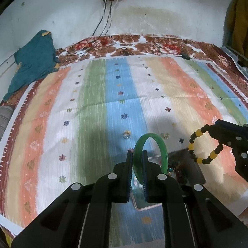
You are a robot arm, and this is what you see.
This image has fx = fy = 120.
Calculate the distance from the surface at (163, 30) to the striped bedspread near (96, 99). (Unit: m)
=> 0.876 m
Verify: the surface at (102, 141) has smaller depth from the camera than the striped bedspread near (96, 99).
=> Yes
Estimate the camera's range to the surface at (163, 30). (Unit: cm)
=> 72.5 cm
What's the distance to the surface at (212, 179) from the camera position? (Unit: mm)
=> 210 mm
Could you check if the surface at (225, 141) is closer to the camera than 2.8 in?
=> No
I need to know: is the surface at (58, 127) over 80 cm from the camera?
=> No
